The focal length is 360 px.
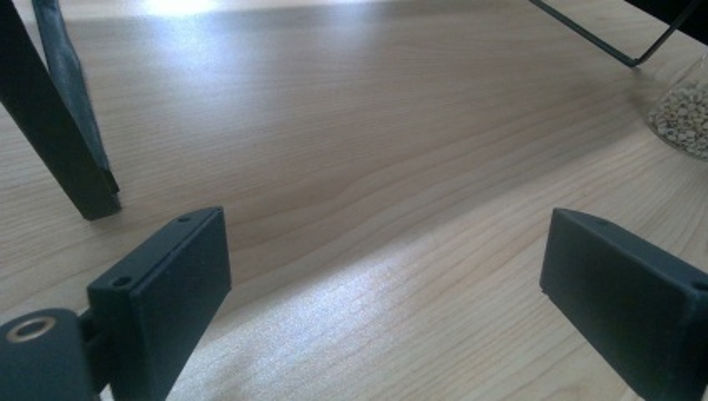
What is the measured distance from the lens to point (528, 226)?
18.8cm

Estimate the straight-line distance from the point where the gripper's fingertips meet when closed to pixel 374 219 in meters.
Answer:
0.055

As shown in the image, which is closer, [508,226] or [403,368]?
[403,368]

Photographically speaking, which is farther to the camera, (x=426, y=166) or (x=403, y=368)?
(x=426, y=166)

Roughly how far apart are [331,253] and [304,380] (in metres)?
0.050

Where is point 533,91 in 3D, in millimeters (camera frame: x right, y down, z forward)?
(144, -89, 291)

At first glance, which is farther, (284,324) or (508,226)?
(508,226)

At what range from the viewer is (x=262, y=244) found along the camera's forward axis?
0.147 metres

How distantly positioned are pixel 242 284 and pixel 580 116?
0.279 metres

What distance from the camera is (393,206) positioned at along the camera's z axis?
176 millimetres

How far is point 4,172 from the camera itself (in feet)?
0.478

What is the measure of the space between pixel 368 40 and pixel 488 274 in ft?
0.688

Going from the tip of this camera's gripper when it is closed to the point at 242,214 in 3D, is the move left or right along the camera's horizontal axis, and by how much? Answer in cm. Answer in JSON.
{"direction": "left", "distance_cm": 5.7}

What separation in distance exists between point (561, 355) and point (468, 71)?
22.0cm

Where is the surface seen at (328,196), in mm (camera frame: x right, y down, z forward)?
(-12, -2, 171)

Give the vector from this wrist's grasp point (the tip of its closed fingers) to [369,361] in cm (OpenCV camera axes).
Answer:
(-0.4, 4.9, 1.4)

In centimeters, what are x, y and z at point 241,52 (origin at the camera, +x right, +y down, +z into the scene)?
(-7.6, -9.9, 24.1)

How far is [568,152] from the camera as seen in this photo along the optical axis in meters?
0.243

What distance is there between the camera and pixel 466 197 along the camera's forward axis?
0.628 feet

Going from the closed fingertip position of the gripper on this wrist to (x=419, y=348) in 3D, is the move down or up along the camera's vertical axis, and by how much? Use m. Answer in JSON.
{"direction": "down", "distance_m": 0.047}

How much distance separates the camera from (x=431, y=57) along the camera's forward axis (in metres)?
0.292

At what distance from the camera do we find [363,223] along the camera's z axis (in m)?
0.165

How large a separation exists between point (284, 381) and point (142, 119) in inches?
5.72

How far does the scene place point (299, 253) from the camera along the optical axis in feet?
0.487

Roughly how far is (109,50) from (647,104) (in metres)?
0.413
